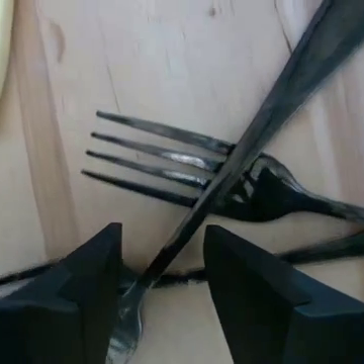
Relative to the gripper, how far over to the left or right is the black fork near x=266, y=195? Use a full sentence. The left-right offset of the black fork near x=266, y=195 with respect to the end effector is 34 millimeters to the right.
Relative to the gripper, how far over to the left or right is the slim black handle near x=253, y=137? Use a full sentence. The left-right offset of the slim black handle near x=253, y=137 with respect to the end effector is 30 millimeters to the right.
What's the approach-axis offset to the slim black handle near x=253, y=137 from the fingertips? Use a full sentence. The approach depth from the fingertips to the slim black handle near x=253, y=137 is about 13 millimeters.
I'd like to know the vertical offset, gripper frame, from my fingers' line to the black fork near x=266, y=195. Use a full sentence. For the arm to point straight at the black fork near x=266, y=195, its up/down shift in the gripper's own frame is 14 millimeters up.
